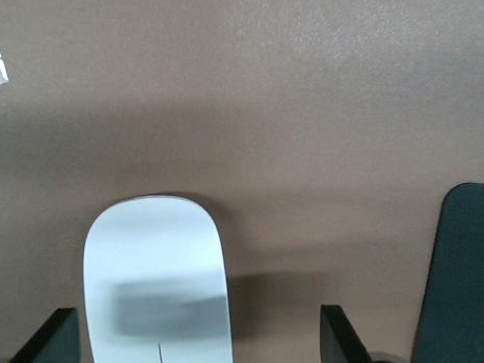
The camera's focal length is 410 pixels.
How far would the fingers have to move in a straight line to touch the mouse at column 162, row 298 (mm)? Approximately 18 mm.
